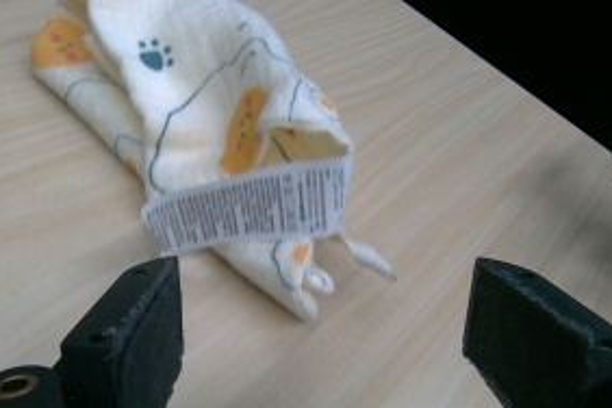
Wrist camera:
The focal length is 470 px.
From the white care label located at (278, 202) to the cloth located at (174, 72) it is 7.8 cm.
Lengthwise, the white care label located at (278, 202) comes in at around 7.3 cm.
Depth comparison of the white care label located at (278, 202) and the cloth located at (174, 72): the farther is the cloth.
